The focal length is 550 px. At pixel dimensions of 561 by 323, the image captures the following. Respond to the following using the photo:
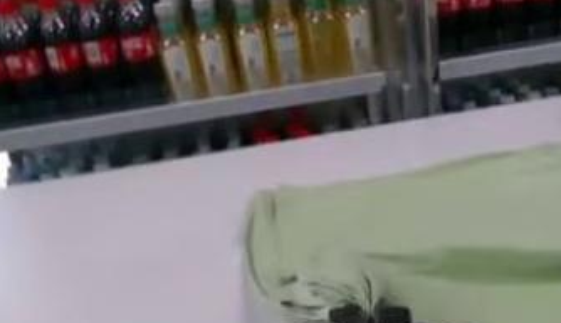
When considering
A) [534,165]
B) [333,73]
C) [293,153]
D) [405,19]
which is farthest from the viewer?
[333,73]

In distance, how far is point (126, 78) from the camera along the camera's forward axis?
1132mm

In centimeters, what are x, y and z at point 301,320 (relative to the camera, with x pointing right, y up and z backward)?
(1.3, -9.7, -33.6)

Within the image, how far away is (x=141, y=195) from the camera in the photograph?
55.2 cm

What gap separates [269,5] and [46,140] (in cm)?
51.3

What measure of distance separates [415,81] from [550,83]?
0.560 metres

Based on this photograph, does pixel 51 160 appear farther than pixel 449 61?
Yes

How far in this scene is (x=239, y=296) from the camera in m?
0.377

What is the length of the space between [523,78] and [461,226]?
113.0 centimetres

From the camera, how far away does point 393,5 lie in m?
1.022

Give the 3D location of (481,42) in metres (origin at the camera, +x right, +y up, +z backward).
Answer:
(0.429, 0.253, -1.145)

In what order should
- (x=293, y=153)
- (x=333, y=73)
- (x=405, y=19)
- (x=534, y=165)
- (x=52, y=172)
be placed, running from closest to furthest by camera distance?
(x=534, y=165) → (x=293, y=153) → (x=405, y=19) → (x=333, y=73) → (x=52, y=172)

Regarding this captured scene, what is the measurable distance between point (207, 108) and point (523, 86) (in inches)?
30.04

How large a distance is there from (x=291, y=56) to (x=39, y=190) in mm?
637

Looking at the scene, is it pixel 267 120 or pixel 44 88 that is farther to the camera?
pixel 267 120

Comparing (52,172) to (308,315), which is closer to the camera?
(308,315)

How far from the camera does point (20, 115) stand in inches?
44.97

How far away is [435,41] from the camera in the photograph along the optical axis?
1026mm

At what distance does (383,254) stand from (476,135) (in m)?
0.255

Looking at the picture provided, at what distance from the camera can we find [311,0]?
1.104m

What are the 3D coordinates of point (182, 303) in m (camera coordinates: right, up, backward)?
(-0.066, -0.096, -0.380)

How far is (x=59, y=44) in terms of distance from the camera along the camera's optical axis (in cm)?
109.2

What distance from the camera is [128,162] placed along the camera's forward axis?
4.264 feet
